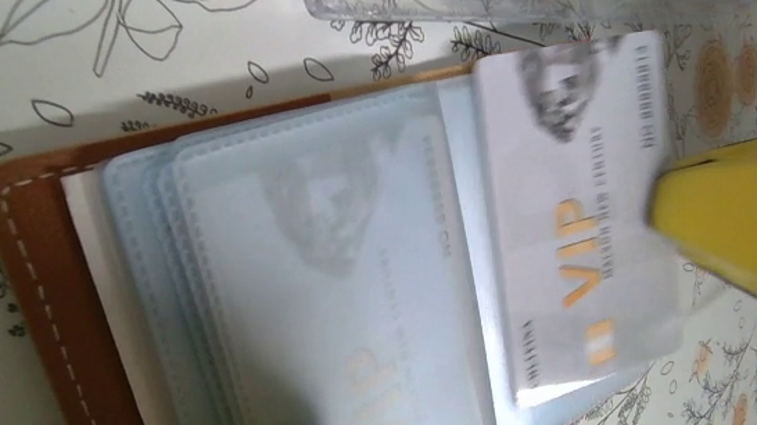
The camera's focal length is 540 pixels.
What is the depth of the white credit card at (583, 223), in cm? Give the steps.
Real size ≈ 8.5 cm
Edges: (565, 45), (600, 378)
Size in pixels = √((600 - 565)² + (378 - 45)²) = 335 px
Depth = focal length · real size / size in pixels = 540 · 8.5 / 335 = 13.7 cm
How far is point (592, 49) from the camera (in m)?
0.13
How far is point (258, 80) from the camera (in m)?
0.09
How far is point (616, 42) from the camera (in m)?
0.13
